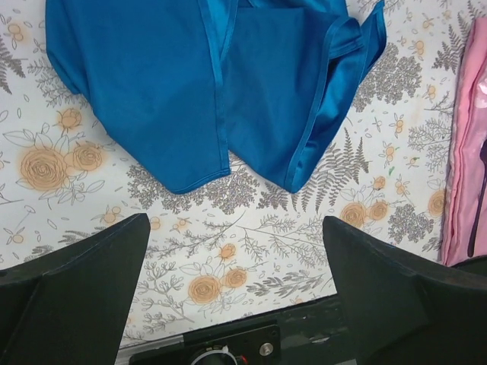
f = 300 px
Q1. What's the approach distance from the fingertips to the cloth at (x=259, y=90)?
A1. Approximately 20.1 cm.

Q2. Looking at the image, is the cloth at (x=259, y=90) situated on the gripper's left or right?
A2. Right.

